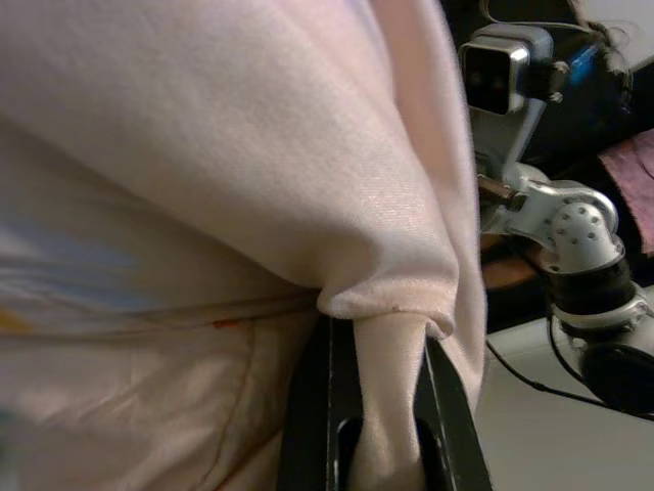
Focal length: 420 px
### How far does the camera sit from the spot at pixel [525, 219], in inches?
Around 12.0 in.

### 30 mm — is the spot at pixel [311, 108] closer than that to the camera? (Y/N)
N.

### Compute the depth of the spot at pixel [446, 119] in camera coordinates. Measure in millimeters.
I'd estimate 87 mm.

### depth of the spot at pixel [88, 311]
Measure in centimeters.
It's 8.3 cm away.

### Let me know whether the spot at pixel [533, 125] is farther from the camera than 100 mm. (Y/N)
Y.

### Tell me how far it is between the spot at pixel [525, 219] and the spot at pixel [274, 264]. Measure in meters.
0.276 m

